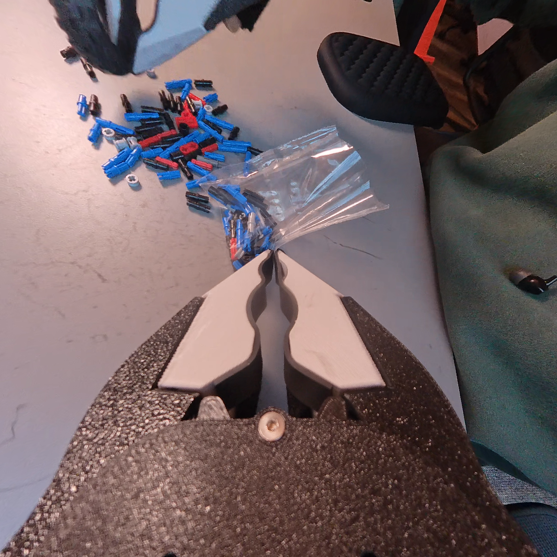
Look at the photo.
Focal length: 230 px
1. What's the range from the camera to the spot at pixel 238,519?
0.040 meters.
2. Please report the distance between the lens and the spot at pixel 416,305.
0.203 meters.
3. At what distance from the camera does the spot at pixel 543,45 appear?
0.971 meters.
